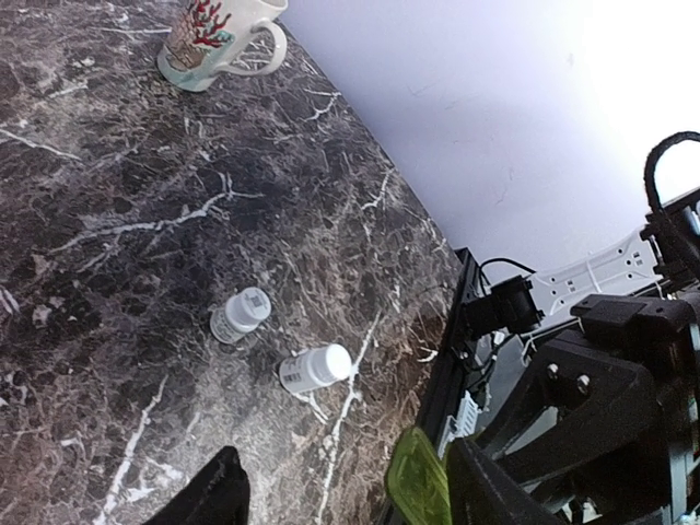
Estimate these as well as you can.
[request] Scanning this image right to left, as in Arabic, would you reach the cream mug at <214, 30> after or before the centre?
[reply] after
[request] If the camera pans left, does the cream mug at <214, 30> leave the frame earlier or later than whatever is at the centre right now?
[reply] later
